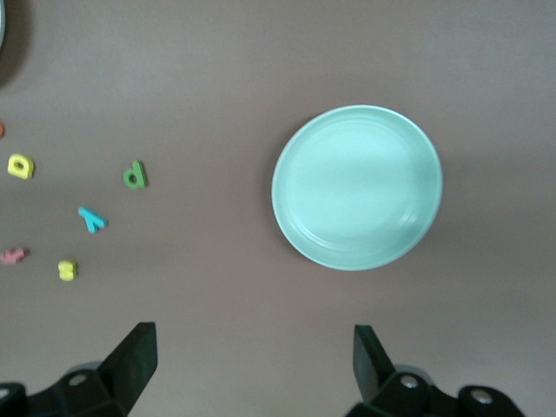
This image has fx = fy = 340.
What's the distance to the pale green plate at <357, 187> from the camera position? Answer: 41.0 centimetres
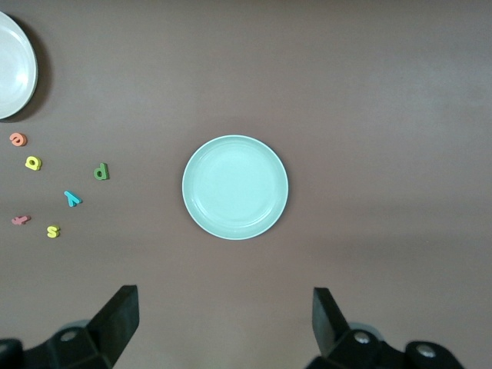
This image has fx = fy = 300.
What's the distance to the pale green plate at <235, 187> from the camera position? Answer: 57.2 centimetres
